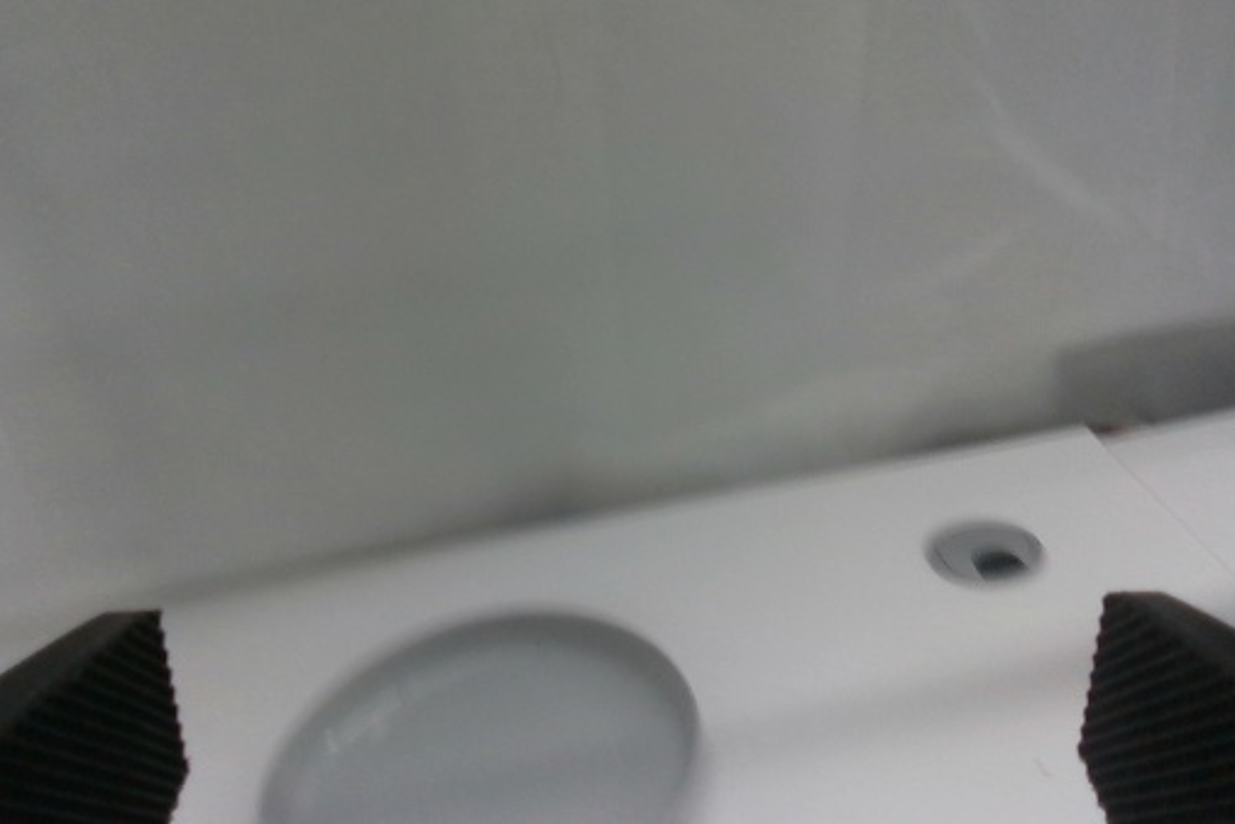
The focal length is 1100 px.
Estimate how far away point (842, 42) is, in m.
0.588
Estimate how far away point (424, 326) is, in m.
0.613
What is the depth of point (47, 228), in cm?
56.2
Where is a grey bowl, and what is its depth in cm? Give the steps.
Position in the image: (490, 727)
Opposite edges: (311, 718), (695, 718)
Span in pixels = 695 - 311 = 384 px
Actual span ~ 17.6 cm
Distance from the camera = focal length * actual span / span in pixels = 1100 * 17.6 / 384 = 50.4 cm
